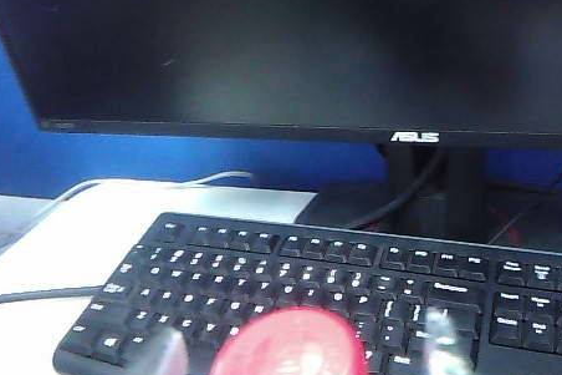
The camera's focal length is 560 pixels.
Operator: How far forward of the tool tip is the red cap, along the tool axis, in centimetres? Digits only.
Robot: 0.7
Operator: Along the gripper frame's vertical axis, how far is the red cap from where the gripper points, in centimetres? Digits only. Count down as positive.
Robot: +1.8
